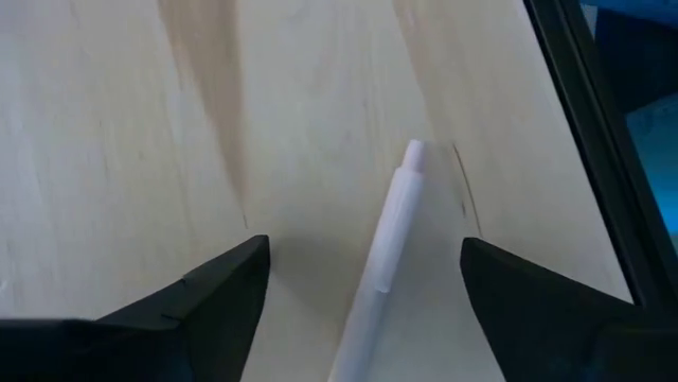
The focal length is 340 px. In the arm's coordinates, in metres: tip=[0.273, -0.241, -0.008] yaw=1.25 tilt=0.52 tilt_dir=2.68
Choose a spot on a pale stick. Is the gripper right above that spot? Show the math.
Pale stick: pixel (384, 264)
Where the gripper would land: (367, 253)
Error right in the image ≈ 0.006 m
Error up in the image ≈ -0.004 m
Image right, in the arm's axes = (cos(yaw), sin(yaw)) = (cos(1.25), sin(1.25)) = (0.315, 0.949)
Image up, in the arm's axes = (-sin(yaw), cos(yaw)) = (-0.949, 0.315)
Move = error right × image right + error up × image up = 0.006 × (0.315, 0.949) + (-0.004) × (-0.949, 0.315) = (0.006, 0.004) m
Target = tip + move = (0.273, -0.241) + (0.006, 0.004) = (0.279, -0.237) m
Distance to move = √(0.006² + 0.004²) = 0.007 m
Lined up (within 0.02 m)? 0.007 < 0.02, so yes
